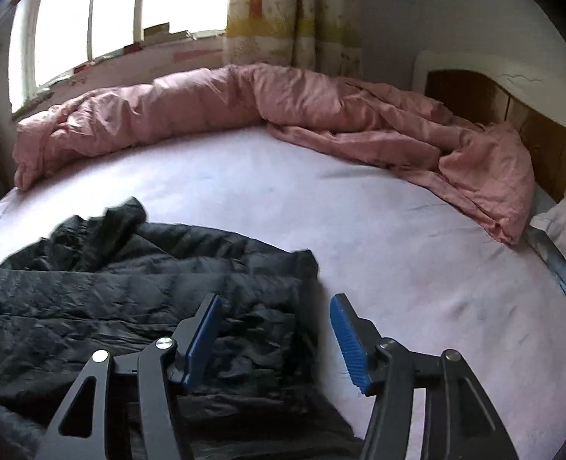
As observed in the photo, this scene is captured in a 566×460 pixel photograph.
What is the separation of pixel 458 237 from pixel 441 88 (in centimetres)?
98.0

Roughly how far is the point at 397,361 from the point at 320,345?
5.42 inches

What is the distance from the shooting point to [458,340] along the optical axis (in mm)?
177

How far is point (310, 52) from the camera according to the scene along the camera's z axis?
2.231 ft

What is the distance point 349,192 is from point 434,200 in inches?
7.31

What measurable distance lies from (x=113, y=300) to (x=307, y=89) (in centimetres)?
63.1

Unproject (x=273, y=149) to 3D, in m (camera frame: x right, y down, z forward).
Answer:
(-0.020, -0.189, 0.526)

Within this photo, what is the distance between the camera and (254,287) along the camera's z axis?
0.571 ft

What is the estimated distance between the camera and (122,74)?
63.6cm

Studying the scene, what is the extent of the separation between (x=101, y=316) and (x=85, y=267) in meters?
0.095

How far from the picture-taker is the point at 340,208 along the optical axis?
0.347 meters

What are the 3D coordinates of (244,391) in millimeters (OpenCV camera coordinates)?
(-23, 97, 115)

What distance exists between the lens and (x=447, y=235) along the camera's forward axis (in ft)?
1.027

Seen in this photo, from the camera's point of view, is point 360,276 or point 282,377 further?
point 360,276

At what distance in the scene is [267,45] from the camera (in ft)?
2.145

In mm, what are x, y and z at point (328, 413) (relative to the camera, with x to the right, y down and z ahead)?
(30, 116, 114)

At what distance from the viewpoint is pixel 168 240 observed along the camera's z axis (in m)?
0.237

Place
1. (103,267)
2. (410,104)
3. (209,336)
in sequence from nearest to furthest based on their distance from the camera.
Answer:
(209,336) < (103,267) < (410,104)

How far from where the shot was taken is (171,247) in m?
0.233

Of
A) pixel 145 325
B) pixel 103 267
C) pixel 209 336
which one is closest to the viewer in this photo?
pixel 209 336

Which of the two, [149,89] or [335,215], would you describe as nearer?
[335,215]

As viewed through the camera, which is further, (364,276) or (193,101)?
(193,101)

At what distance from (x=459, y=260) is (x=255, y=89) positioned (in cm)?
64.3
